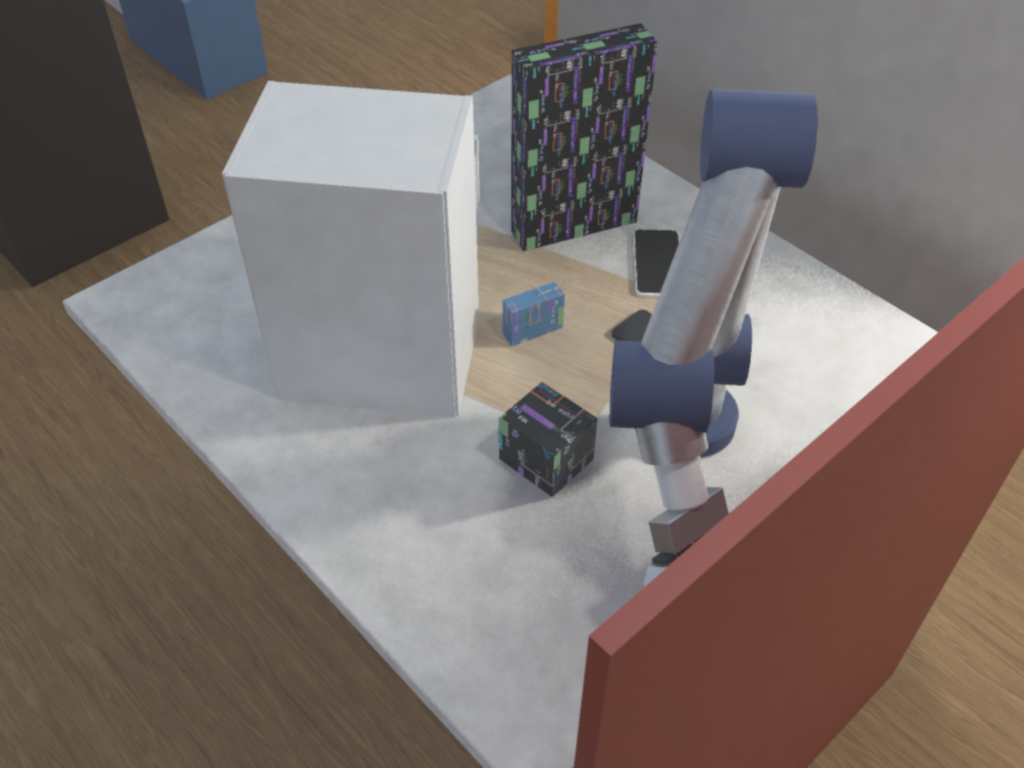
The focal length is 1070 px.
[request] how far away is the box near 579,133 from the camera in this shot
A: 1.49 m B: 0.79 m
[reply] A: 1.49 m
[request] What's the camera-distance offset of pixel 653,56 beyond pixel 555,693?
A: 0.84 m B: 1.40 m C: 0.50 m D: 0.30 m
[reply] D: 0.30 m
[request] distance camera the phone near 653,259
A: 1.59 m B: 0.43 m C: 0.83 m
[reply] A: 1.59 m
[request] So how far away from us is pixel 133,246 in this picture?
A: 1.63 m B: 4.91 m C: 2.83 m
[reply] C: 2.83 m
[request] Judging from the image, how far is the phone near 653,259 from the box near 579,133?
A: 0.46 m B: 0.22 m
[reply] B: 0.22 m
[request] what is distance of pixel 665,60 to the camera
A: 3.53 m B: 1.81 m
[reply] B: 1.81 m
